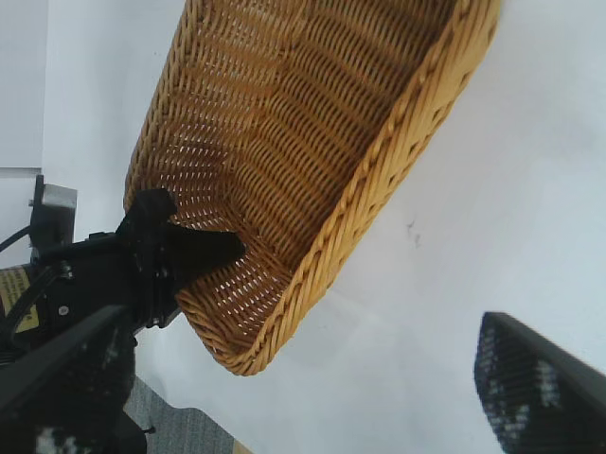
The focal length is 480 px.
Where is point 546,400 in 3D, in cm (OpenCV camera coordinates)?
(4.5, 3.4, 9.1)

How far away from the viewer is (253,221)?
390 mm

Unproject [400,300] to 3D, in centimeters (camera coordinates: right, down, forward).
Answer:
(6.2, 5.4, 31.4)

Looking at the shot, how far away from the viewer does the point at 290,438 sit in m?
0.392

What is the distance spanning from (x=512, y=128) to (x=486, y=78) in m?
0.032

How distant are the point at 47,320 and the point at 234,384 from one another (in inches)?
8.38

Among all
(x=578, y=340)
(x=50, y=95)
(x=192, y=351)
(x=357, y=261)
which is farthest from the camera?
(x=50, y=95)

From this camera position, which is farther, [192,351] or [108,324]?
[192,351]

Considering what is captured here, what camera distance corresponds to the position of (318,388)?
368 mm

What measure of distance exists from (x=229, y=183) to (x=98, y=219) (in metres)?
0.260

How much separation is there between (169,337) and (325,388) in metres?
0.207

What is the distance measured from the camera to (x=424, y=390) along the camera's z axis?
30.8 centimetres

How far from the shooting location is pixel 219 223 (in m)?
0.382

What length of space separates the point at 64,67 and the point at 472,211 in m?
0.550

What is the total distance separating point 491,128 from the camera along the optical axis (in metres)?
0.266

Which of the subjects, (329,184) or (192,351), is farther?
(192,351)

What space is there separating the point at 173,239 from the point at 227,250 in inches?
1.81

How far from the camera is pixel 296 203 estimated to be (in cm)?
36.0

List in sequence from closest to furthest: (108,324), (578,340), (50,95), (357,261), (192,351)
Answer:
(108,324), (578,340), (357,261), (192,351), (50,95)

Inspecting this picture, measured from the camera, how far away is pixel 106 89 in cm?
54.5

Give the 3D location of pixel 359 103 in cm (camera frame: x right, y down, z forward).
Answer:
(3.6, -7.6, 31.9)

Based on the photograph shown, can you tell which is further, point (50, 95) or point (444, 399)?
point (50, 95)

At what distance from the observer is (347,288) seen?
34.2 cm
